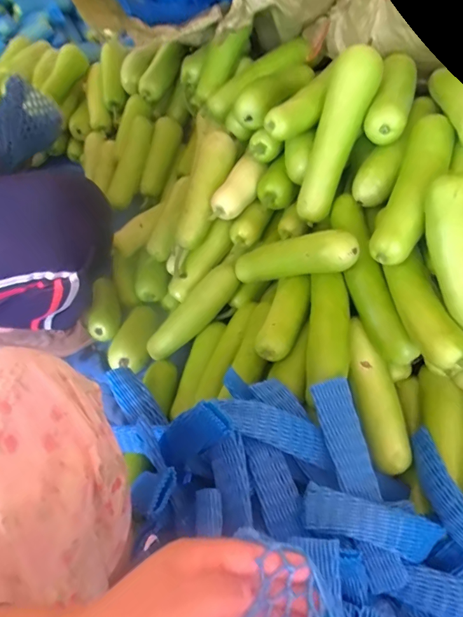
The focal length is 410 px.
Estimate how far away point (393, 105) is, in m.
0.605
